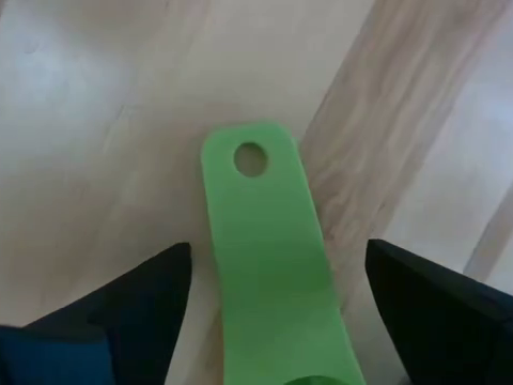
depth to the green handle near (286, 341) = 10.3 cm
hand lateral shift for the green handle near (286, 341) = 0.3 cm to the right
